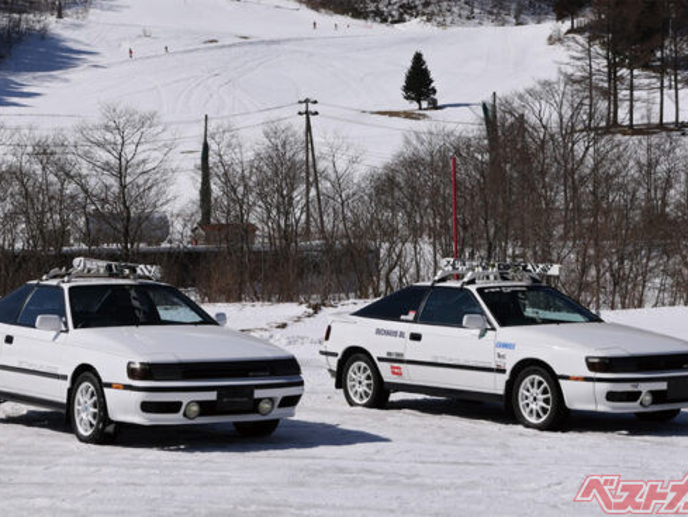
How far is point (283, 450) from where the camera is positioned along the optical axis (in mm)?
10384

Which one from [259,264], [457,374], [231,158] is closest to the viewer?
[457,374]

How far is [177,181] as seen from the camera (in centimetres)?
7217

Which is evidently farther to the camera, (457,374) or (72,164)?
(72,164)

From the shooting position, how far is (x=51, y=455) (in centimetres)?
996

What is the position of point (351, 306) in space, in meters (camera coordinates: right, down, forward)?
(0.17, 1.16, 28.99)

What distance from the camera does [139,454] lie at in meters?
10.1

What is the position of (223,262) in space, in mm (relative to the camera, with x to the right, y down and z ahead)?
(-5031, 175, 49588)

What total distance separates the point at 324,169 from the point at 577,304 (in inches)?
1835

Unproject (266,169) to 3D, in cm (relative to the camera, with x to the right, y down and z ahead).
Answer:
(-377, -432, 5817)

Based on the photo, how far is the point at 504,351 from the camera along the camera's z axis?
1203cm

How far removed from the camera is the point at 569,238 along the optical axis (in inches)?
1805

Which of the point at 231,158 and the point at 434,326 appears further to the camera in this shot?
the point at 231,158

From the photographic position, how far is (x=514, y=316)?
12.5 m

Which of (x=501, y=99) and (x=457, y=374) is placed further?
(x=501, y=99)

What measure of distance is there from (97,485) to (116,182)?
53.5 m

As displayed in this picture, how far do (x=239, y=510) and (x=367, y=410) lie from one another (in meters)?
5.87

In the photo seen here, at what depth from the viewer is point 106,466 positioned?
9.33 meters

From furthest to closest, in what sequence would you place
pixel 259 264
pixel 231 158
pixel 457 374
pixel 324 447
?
pixel 231 158 → pixel 259 264 → pixel 457 374 → pixel 324 447

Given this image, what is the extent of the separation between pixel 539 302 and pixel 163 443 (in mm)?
4395

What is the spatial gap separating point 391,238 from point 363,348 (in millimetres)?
35831

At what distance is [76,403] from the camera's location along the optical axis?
34.9ft

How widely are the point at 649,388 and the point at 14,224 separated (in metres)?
45.6
